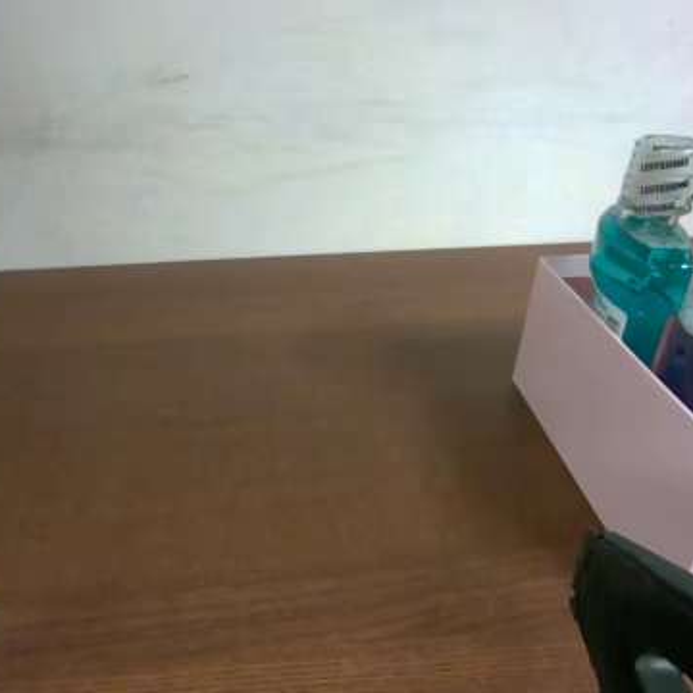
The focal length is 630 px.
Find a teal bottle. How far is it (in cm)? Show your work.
Location: (641, 260)
Endpoints: (622, 339), (673, 137)
Size in the image = sqrt((673 - 622)^2 + (339 - 137)^2) = 208 px
Actual size ≈ 9.8 cm
Distance from the camera = focal length * actual size / size in the image = 630 * 9.8 / 208 = 29.7 cm
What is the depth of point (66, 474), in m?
0.362
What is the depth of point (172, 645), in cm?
26.8
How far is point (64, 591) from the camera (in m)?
0.292
